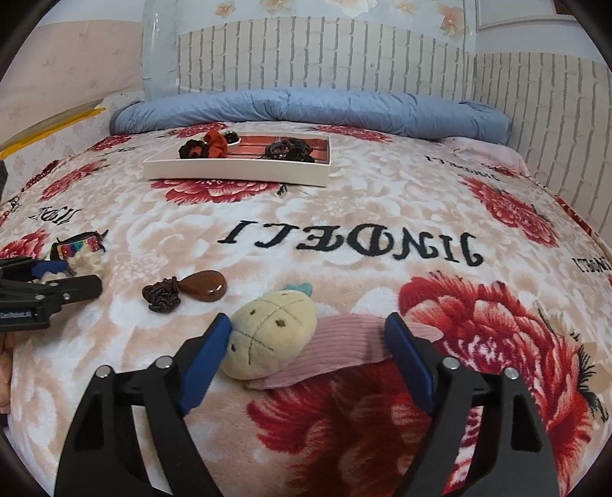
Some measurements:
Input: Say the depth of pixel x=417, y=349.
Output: 82 mm, roughly.
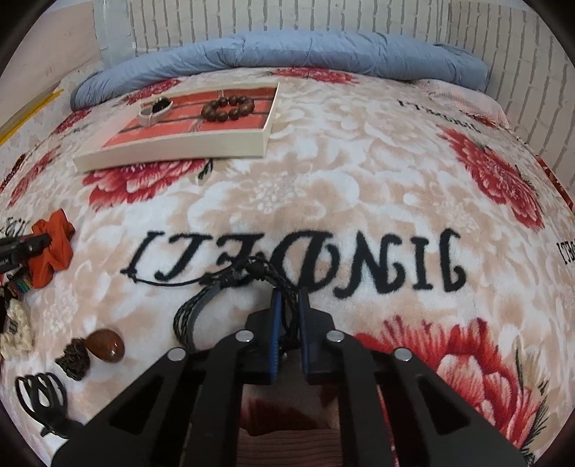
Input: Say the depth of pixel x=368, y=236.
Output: 161 mm, roughly.
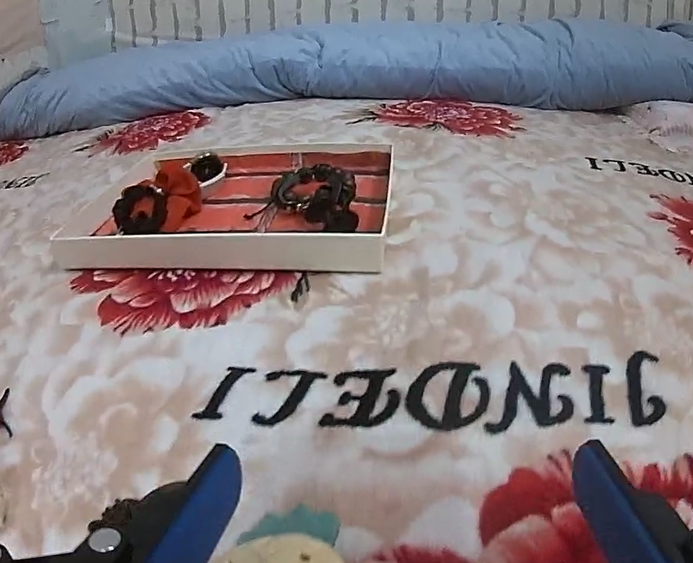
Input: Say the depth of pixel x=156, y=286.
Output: 376 mm, roughly.
